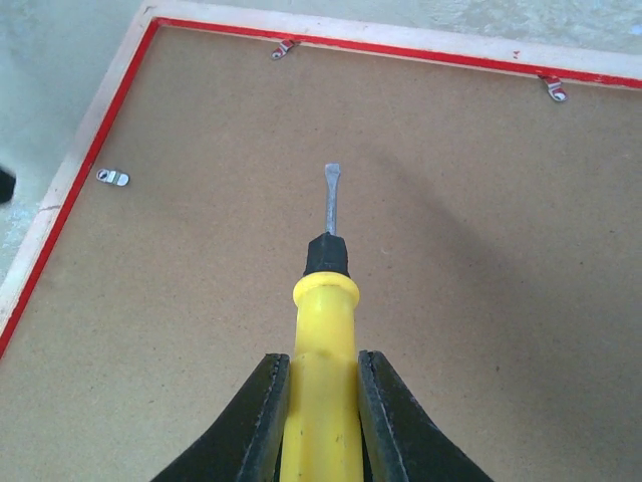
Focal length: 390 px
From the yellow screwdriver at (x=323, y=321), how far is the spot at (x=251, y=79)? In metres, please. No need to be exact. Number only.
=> 0.20
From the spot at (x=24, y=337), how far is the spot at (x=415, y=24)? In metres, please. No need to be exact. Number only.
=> 0.30
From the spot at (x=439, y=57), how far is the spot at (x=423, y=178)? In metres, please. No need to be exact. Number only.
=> 0.08
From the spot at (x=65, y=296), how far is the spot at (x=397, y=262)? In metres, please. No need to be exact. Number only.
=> 0.19
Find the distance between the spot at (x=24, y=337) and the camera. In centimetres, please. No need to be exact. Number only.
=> 22
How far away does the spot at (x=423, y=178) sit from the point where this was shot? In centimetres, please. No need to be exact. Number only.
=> 21
